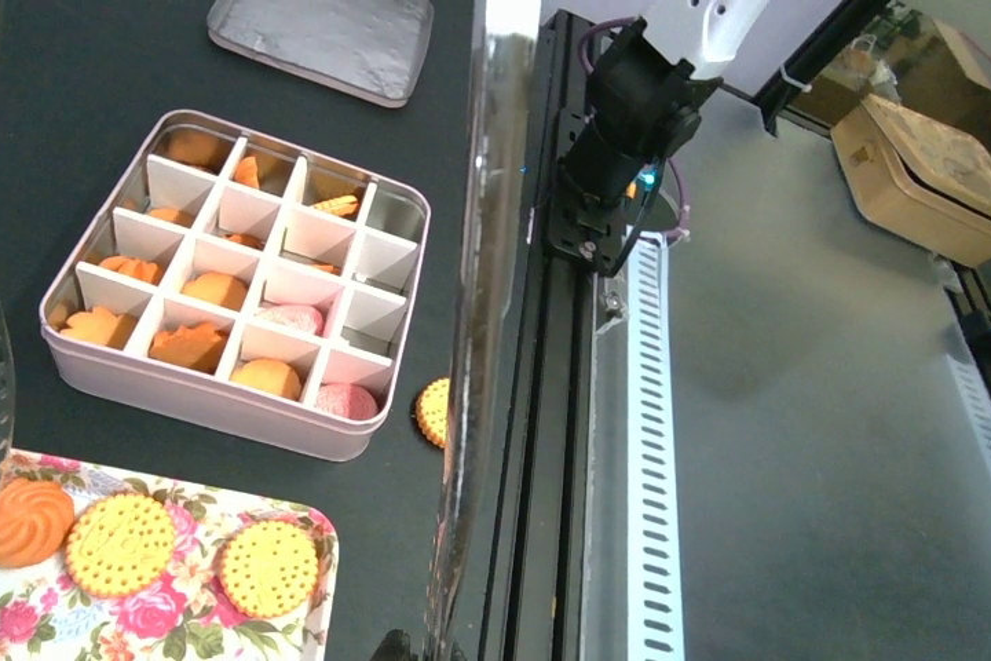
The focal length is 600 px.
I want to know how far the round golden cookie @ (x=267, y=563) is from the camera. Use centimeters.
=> approx. 30.0 centimeters
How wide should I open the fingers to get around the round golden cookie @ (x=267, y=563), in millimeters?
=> approx. 48 millimeters
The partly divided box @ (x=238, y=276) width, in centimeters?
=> approx. 18.5 centimeters
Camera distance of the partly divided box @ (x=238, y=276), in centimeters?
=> approx. 36.1 centimeters
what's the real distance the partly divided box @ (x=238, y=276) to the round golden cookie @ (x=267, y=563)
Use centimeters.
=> approx. 16.6 centimeters
